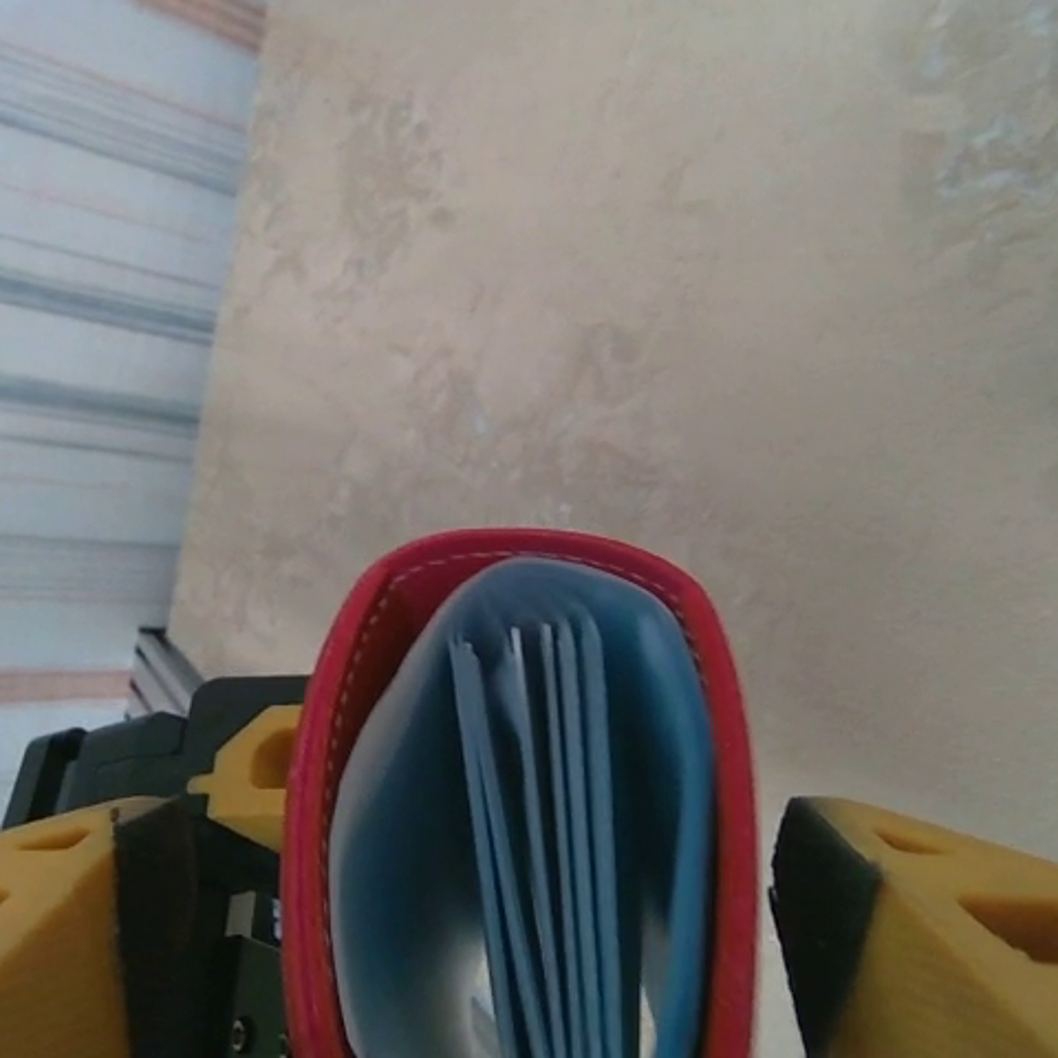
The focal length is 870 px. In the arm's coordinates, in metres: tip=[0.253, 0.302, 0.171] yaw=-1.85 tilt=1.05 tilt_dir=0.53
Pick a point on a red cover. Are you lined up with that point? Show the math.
Red cover: at (408, 583)
Where the gripper would land if it went straight down: (1052, 755)
Error right in the image ≈ -0.016 m
Error up in the image ≈ 0.030 m
Image right, in the arm's axes = (cos(yaw), sin(yaw)) = (cos(-1.85), sin(-1.85)) = (-0.276, -0.961)
Image up, in the arm's axes = (-sin(yaw), cos(yaw)) = (0.961, -0.276)
Move = error right × image right + error up × image up = -0.016 × (-0.276, -0.961) + 0.030 × (0.961, -0.276) = (0.033, 0.007) m
Target = tip + move = (0.253, 0.302) + (0.033, 0.007) = (0.286, 0.309) m
Length of the move = √(0.033² + 0.007²) = 0.034 m
Lined up (within 0.02 m)? 0.034 ≥ 0.02, so no
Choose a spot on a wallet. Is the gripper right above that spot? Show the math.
Wallet: at (516, 880)
Where the gripper would land if it went straight down: (1052, 755)
Error right in the image ≈ 0.007 m, after correcting for the viewing angle (in raw pixels, the point is left of the landing spot)
Error up in the image ≈ -0.003 m
Image right, in the arm's axes = (cos(yaw), sin(yaw)) = (cos(-1.85), sin(-1.85)) = (-0.276, -0.961)
Image up, in the arm's axes = (-sin(yaw), cos(yaw)) = (0.961, -0.276)
Move = error right × image right + error up × image up = 0.007 × (-0.276, -0.961) + (-0.003) × (0.961, -0.276) = (-0.005, -0.006) m
Target = tip + move = (0.253, 0.302) + (-0.005, -0.006) = (0.248, 0.296) m
Length of the move = √((-0.005)² + (-0.006)²) = 0.008 m
Lined up (within 0.02 m)? 0.008 < 0.02, so yes
